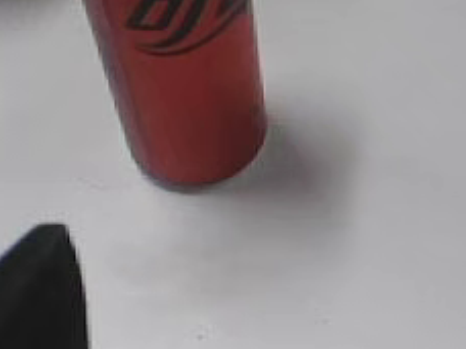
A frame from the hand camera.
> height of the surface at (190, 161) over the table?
20 mm
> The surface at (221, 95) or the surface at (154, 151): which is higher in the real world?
the surface at (221, 95)
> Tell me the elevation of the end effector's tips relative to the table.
209 mm
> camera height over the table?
318 mm
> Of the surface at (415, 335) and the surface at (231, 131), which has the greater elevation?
the surface at (231, 131)
